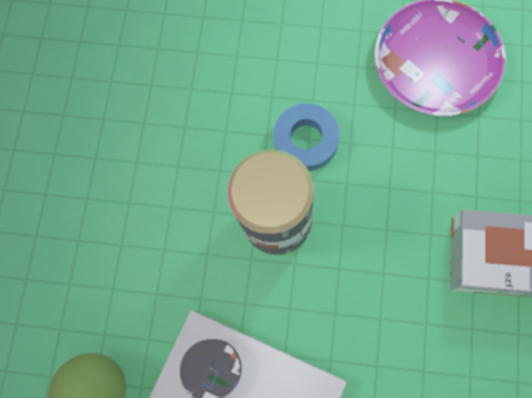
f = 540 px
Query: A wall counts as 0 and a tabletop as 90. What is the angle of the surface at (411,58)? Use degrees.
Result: 90
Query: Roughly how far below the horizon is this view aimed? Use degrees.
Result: 75
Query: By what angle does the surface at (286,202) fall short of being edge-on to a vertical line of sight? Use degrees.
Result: 90
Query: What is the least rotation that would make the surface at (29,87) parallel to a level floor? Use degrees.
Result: 0
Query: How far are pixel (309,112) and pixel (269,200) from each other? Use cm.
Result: 15.7
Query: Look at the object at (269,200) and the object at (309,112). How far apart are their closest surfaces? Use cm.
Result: 2.3
